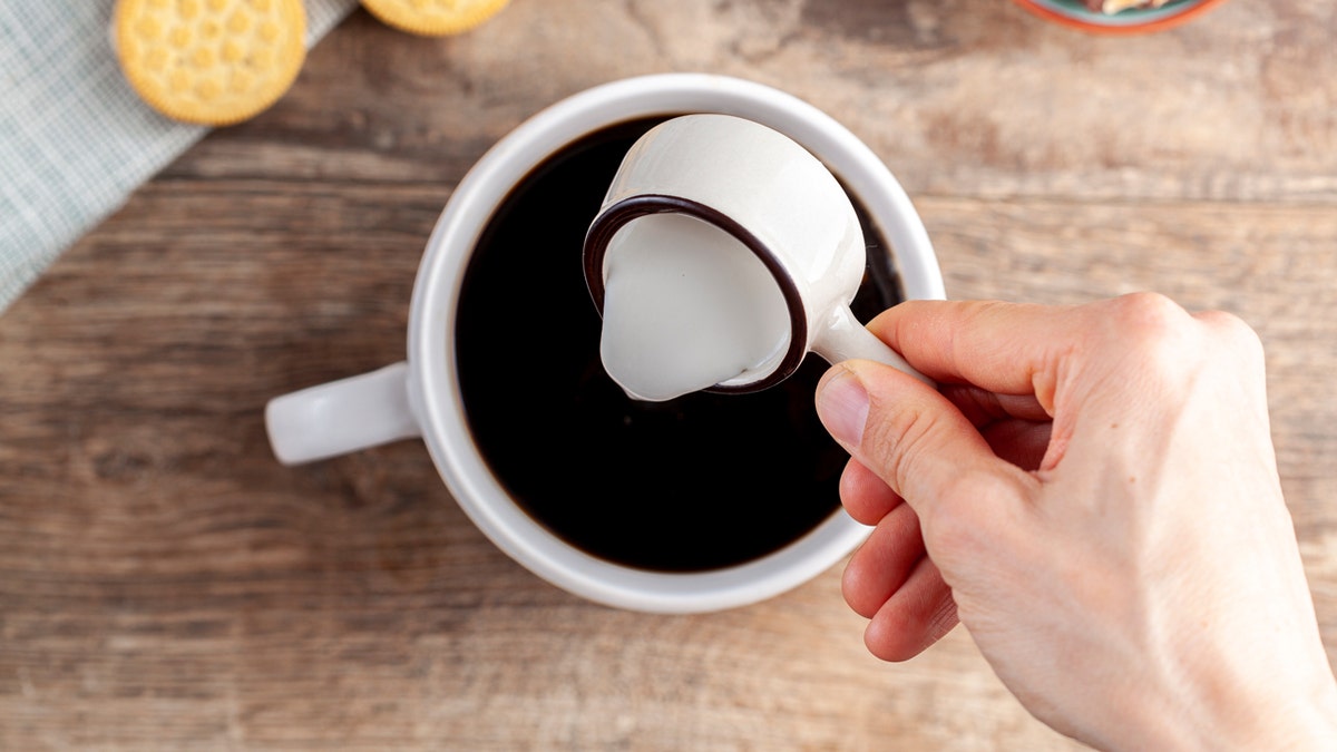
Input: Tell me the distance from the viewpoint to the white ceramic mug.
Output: approx. 268mm
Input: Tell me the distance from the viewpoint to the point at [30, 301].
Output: approx. 318mm
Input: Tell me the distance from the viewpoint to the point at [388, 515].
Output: approx. 318mm
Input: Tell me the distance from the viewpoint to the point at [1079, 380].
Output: approx. 221mm
